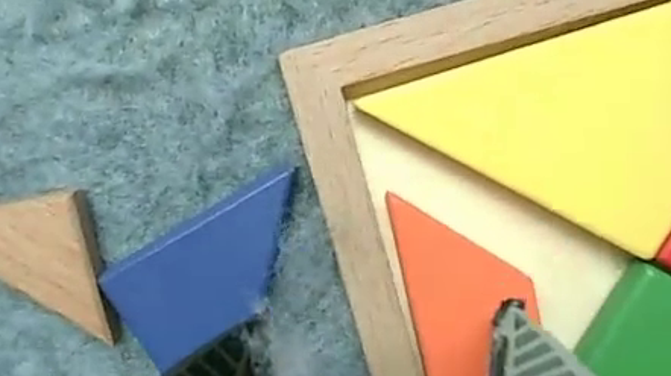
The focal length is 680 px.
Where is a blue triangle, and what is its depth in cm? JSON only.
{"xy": [205, 270], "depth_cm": 13.8}
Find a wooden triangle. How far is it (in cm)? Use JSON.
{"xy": [29, 256], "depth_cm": 13.8}
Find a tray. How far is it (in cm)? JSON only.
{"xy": [318, 159], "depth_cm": 13.4}
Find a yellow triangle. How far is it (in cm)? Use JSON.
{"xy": [598, 120], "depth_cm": 13.3}
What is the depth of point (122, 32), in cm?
13.8
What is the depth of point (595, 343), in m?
0.14
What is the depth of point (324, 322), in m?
0.15
